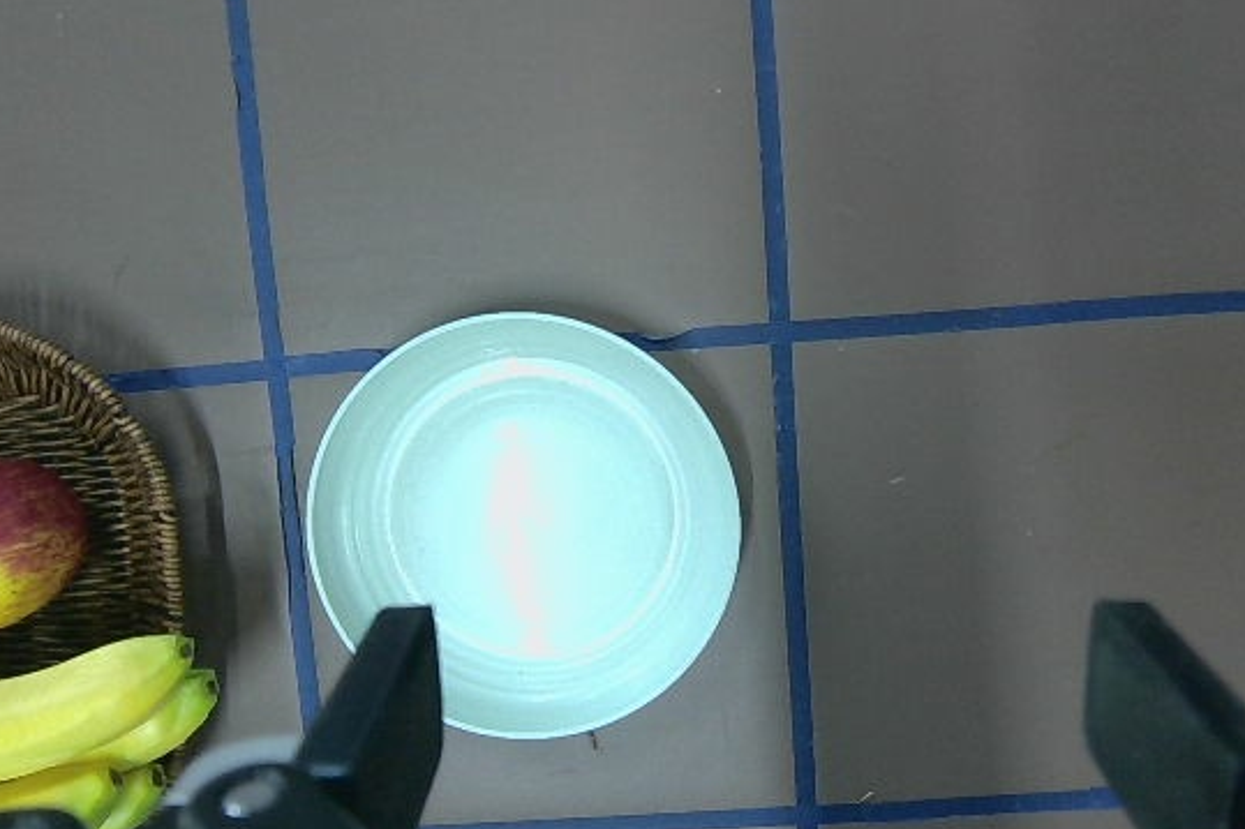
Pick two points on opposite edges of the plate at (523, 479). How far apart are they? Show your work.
True size ~ 19.8 cm
Opposite edges: (351, 391), (699, 651)
Size in pixels = sqrt((699 - 351)**2 + (651 - 391)**2) = 434 px
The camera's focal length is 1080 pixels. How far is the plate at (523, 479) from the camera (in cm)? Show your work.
Distance from the camera = focal length * true size / size in pixels = 1080 * 19.8 / 434 = 49.3 cm
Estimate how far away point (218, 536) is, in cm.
51.9
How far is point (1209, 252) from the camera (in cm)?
49.4
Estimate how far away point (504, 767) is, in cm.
52.7
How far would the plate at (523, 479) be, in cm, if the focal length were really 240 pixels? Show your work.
Distance from the camera = focal length * true size / size in pixels = 240 * 19.8 / 434 = 10.9 cm
